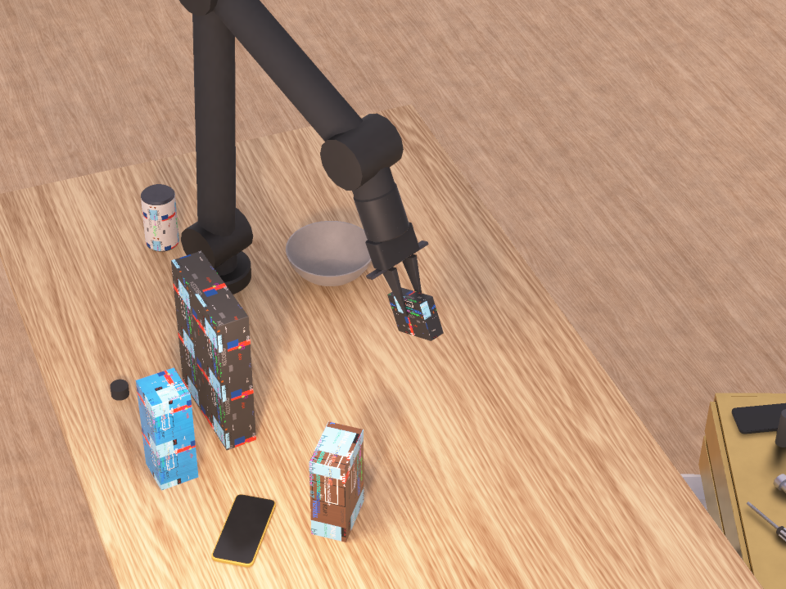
the surface at (616,221)/the can at (160,218) closer to camera: The can at (160,218).
the surface at (82,40)/the box at (417,316) closer to camera: The box at (417,316).
the surface at (309,71)/the surface at (106,202) closer to camera: The surface at (309,71).
the cap at (119,389) distance from viewpoint: 2.95 meters.
